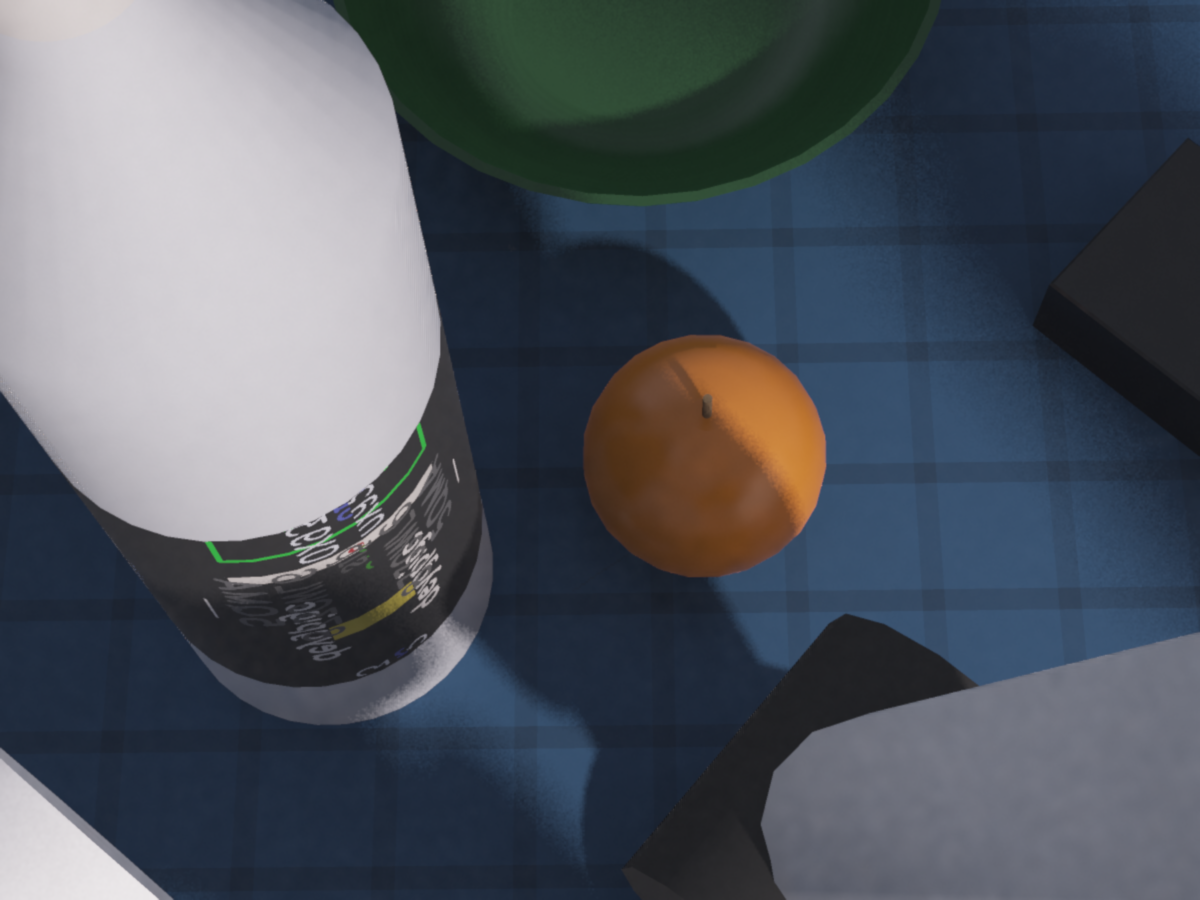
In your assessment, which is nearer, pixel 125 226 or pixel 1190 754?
pixel 1190 754

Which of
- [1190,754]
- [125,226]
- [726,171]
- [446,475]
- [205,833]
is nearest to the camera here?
[1190,754]

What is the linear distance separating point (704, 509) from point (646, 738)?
0.07 meters

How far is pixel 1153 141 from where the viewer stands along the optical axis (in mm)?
627

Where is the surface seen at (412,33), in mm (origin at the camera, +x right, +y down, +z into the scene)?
(-56, -124, 622)

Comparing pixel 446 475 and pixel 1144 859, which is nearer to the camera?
pixel 1144 859

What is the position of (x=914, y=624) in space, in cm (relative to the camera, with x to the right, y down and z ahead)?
(8.6, 4.8, 57.4)

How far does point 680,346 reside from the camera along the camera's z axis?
0.55 m

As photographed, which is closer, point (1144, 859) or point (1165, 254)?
point (1144, 859)

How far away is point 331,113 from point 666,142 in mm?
285

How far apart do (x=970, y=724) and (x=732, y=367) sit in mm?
242

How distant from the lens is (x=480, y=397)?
60.2 cm

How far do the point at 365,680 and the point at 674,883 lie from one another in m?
0.15

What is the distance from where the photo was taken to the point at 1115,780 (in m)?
0.24

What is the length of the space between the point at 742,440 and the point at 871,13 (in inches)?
6.32

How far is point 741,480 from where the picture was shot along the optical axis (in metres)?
0.53

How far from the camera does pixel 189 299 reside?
0.34 metres

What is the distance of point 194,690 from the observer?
57.2 cm

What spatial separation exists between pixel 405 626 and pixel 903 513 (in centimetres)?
15.3

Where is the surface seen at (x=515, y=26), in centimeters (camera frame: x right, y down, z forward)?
(-2.6, -13.0, 64.2)

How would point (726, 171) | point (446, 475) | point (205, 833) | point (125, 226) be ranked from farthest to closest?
1. point (726, 171)
2. point (205, 833)
3. point (446, 475)
4. point (125, 226)

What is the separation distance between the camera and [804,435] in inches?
21.33

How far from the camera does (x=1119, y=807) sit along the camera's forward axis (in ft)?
0.80
